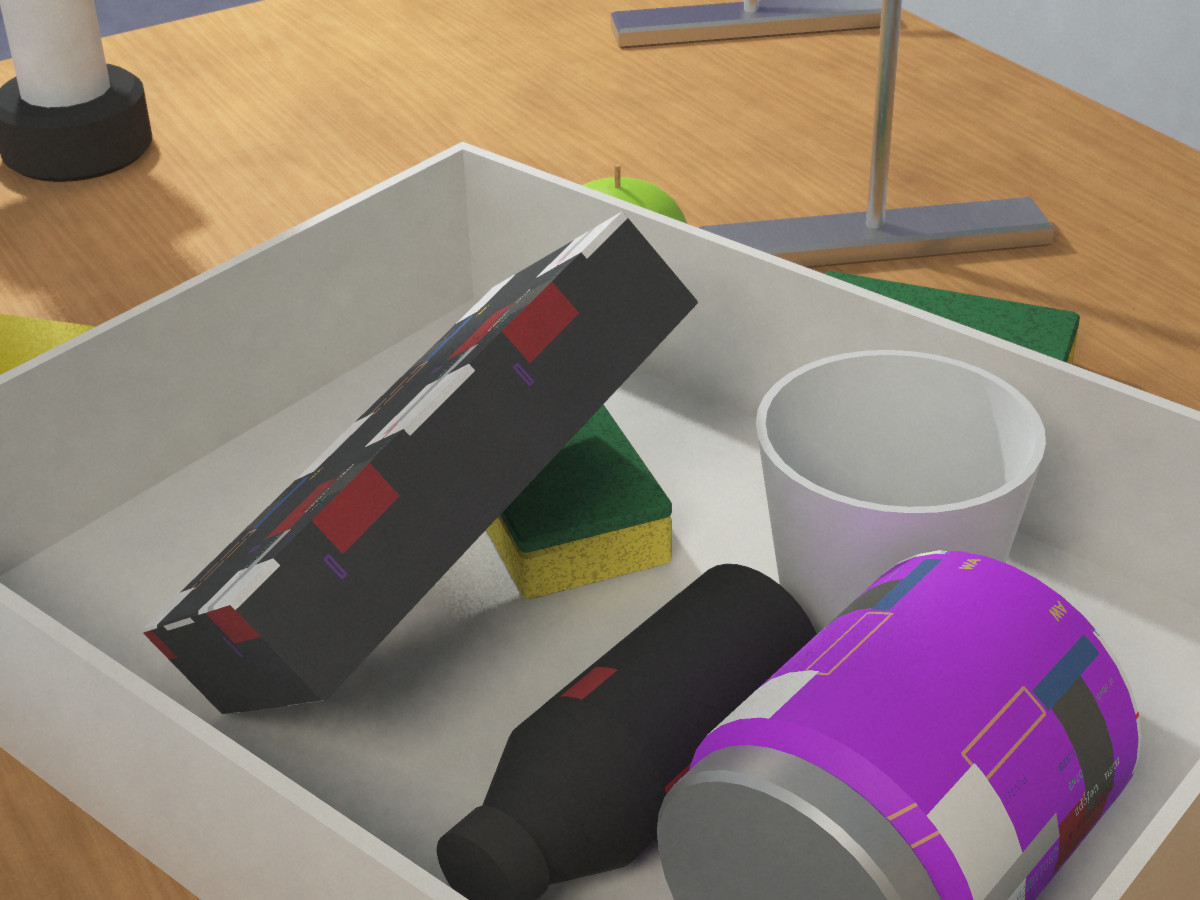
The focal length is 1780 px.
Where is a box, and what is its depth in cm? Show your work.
Location: (420, 475)
Edge pixels: (203, 694), (656, 253)
Span in pixels = sqrt((656 - 203)^2 + (694 - 253)^2) = 632 px
Actual span ≈ 19.9 cm
Distance from the camera = focal length * actual span / span in pixels = 1780 * 19.9 / 632 = 56.0 cm
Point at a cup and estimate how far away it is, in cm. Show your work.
Location: (892, 458)
Edge pixels: (769, 514), (1037, 413)
Span in pixels = sqrt((1037 - 769)^2 + (514 - 413)^2) = 286 px
Actual span ≈ 8.8 cm
Distance from the camera = focal length * actual span / span in pixels = 1780 * 8.8 / 286 = 54.8 cm
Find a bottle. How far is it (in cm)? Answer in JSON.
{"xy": [621, 739], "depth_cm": 49.4}
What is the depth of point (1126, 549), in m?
0.61
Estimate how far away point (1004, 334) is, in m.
0.71
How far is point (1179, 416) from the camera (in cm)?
57.5
